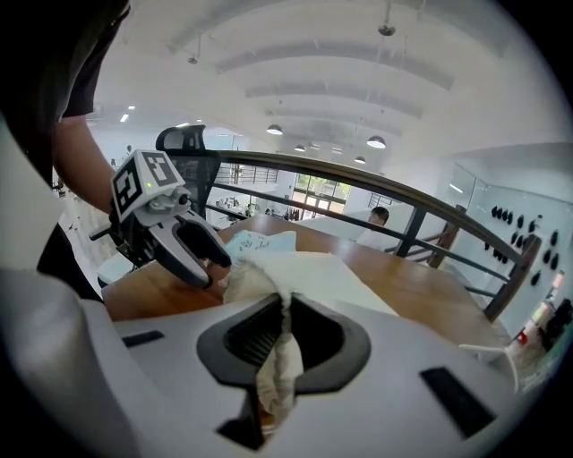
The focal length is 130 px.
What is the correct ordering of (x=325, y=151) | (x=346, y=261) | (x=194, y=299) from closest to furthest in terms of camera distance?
(x=194, y=299) → (x=346, y=261) → (x=325, y=151)

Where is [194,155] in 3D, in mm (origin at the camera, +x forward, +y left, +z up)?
(610, 504, 394)

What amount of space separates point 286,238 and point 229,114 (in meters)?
5.708

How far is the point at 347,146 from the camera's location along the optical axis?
518.5 cm

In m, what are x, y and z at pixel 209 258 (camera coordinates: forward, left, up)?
(0.210, 0.132, -0.055)

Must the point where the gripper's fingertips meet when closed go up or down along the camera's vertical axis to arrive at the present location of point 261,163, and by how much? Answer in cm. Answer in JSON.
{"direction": "up", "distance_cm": 39.3}

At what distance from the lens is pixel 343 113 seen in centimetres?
345.3

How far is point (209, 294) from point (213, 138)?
6770 millimetres

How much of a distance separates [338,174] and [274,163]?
0.326m

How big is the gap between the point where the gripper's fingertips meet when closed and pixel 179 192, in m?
0.185

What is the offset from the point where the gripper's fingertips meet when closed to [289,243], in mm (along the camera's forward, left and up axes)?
(182, -15, 15)

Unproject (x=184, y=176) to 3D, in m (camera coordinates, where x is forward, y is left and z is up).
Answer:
(0.607, 0.550, 0.270)

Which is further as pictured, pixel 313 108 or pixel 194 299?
pixel 313 108

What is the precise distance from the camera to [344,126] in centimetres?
413.1

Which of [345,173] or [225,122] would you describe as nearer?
[345,173]

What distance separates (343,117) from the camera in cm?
366.1

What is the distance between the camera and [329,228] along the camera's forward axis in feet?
6.917

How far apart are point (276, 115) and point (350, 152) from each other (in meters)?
3.576

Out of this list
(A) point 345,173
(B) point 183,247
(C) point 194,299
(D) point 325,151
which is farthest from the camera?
(D) point 325,151

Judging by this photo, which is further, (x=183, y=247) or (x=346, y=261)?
(x=346, y=261)

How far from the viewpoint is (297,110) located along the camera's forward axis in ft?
12.788

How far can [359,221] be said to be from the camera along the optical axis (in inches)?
24.52

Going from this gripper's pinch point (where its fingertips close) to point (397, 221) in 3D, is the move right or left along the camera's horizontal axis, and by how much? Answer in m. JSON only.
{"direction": "right", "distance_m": 1.738}

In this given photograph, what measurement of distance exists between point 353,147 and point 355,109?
85.70 inches

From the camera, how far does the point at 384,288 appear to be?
11.01 inches

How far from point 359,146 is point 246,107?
4.871 meters

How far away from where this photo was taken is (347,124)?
13.003ft
